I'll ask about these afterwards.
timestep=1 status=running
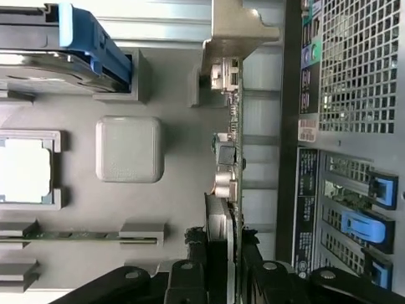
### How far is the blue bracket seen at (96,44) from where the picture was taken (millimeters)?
137

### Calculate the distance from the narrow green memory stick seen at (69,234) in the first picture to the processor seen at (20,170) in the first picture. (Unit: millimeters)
65

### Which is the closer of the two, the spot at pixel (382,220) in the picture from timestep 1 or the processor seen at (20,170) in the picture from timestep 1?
spot at pixel (382,220) in the picture from timestep 1

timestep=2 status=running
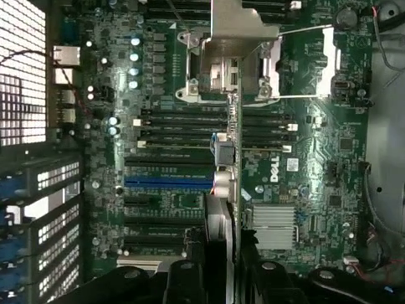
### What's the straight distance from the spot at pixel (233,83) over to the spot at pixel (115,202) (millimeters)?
231

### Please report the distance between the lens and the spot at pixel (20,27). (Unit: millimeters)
242

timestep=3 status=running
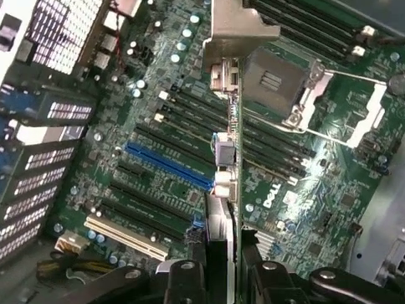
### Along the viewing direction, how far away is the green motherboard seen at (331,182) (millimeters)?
327

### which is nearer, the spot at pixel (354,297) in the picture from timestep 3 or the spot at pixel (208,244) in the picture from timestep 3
spot at pixel (354,297) in the picture from timestep 3

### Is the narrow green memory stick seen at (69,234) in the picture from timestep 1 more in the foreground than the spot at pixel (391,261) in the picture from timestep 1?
No

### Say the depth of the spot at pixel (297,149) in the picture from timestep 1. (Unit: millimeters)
274

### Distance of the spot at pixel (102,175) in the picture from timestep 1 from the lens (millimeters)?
140

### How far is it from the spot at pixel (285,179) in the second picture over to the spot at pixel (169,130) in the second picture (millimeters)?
127

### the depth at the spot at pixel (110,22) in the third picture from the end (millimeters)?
274

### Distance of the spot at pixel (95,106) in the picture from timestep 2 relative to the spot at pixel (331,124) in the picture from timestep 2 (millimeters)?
235

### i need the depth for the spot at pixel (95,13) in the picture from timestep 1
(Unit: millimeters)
273

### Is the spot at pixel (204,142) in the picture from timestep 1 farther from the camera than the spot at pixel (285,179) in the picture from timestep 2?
No

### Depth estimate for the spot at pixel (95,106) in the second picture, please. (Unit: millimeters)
323

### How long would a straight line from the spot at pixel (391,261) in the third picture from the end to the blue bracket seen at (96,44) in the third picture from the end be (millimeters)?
161

